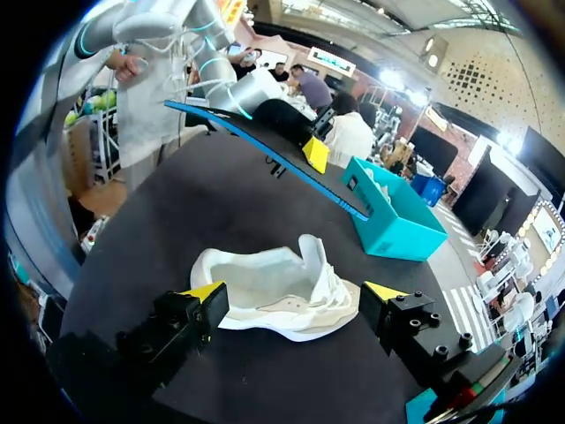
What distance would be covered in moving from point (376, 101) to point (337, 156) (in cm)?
603.2

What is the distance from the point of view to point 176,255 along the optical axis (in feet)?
0.947

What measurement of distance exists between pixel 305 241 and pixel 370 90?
707.5cm

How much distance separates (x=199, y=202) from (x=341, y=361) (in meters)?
0.451

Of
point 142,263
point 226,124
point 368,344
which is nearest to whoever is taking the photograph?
point 226,124

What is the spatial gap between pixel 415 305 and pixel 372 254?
451 millimetres

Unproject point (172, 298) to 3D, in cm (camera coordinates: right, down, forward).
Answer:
(-5.8, 3.8, 6.8)

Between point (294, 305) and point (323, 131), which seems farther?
point (323, 131)

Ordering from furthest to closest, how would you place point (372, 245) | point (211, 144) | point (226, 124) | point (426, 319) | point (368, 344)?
point (211, 144)
point (372, 245)
point (368, 344)
point (226, 124)
point (426, 319)

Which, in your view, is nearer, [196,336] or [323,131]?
[196,336]

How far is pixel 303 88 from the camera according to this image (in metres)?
2.015

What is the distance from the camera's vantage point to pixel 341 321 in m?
0.262

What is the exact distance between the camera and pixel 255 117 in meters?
0.240

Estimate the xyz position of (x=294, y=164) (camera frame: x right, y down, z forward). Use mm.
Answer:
(0, -41, 142)

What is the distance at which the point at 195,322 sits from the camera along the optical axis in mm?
63

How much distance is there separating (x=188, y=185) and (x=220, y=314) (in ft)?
1.474

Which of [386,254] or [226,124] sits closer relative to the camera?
[226,124]

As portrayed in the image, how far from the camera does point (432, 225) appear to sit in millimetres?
547

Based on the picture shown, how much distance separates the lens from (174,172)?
45.6 cm

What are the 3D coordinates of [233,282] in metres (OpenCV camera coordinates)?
(-0.089, 0.094, 0.247)

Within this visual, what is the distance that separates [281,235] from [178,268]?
0.769ft

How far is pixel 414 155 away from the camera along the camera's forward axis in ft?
15.607

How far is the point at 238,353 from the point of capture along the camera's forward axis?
8.22 inches
